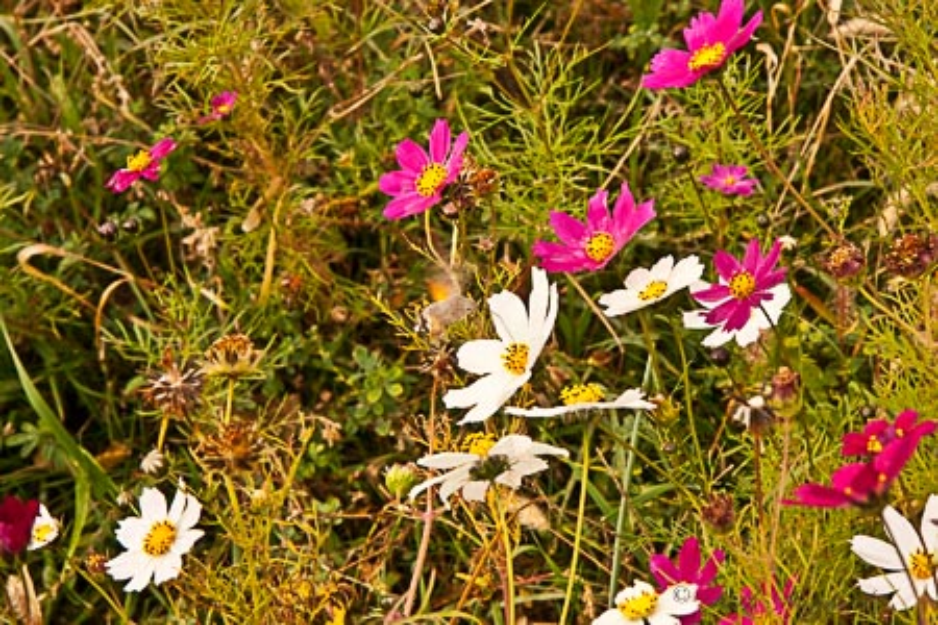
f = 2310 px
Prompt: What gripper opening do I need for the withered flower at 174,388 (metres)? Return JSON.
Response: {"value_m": 0.028}

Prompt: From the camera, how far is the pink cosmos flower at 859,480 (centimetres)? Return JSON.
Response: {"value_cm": 92.2}

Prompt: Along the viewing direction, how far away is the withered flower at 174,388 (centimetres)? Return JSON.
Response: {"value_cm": 116.3}

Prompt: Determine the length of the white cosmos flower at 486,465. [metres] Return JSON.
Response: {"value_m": 0.073}

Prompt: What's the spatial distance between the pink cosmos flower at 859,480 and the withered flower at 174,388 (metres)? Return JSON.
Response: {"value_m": 0.390}

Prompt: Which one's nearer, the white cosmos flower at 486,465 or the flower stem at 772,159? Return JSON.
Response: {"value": "white cosmos flower"}

